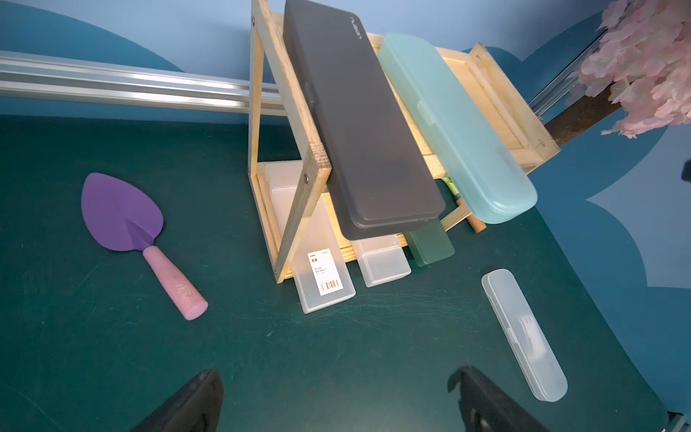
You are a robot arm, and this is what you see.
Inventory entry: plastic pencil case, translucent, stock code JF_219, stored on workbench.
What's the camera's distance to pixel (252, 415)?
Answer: 267mm
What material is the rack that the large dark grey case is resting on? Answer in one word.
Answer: Wood
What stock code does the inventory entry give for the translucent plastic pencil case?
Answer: The stock code given is JF_219.
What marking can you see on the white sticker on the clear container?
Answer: The sticker has a printed barcode and some small text.
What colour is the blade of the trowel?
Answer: Purple
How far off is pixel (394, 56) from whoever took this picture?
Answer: 228mm
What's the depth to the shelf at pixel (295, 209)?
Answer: 198mm
